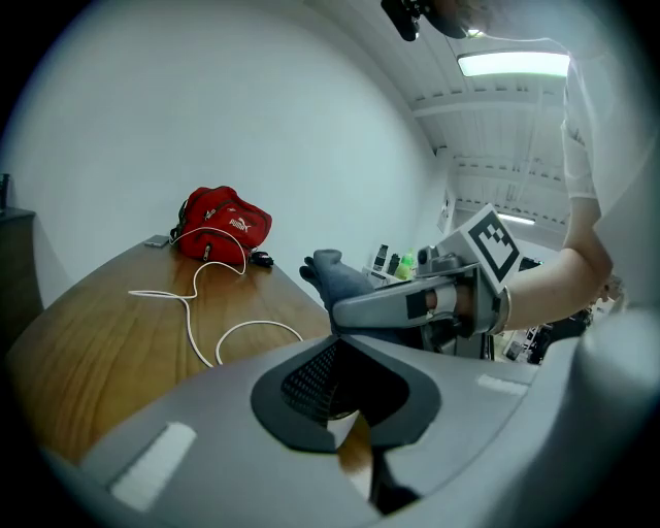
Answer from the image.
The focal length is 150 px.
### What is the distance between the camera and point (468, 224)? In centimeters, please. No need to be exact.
11 cm

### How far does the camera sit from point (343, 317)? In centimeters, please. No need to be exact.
12 cm

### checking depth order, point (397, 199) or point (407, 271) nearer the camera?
point (407, 271)

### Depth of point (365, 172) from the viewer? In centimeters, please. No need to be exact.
116 cm

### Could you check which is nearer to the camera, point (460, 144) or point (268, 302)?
point (268, 302)

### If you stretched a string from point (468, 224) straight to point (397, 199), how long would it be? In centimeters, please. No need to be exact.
168 cm

